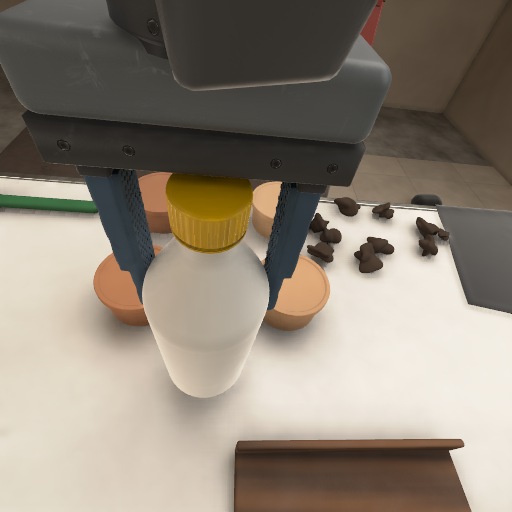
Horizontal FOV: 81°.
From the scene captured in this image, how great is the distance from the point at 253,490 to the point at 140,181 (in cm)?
45.3

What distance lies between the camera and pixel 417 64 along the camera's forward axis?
8.698 ft

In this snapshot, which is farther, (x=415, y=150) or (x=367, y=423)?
(x=415, y=150)

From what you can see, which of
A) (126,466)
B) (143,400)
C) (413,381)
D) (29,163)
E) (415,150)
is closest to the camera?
(126,466)

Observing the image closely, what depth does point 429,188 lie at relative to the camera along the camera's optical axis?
206.2cm

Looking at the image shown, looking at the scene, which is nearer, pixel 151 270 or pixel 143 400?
pixel 151 270

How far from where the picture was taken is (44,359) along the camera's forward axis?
0.352 metres

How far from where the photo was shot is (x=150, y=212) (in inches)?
17.93

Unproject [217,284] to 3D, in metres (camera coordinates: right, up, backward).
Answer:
(-0.020, -0.015, -0.157)

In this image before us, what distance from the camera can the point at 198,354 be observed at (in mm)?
186

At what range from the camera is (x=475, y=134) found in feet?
8.417

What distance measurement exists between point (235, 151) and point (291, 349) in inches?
12.96

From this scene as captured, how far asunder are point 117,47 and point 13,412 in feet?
1.268

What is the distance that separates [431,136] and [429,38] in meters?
0.794

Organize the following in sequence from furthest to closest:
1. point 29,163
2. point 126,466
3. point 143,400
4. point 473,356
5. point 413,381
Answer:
1. point 29,163
2. point 473,356
3. point 413,381
4. point 143,400
5. point 126,466

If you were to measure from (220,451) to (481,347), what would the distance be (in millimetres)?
391

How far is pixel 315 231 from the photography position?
0.535 meters

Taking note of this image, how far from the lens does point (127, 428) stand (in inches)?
12.50

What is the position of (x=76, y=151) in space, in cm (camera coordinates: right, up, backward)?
(-7.0, 4.1, -11.6)

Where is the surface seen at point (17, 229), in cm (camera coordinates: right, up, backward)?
(-38.0, 4.2, -47.3)

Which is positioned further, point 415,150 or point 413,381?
point 415,150

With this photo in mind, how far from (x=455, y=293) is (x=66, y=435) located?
57.2 centimetres

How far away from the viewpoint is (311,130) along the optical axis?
0.111 m
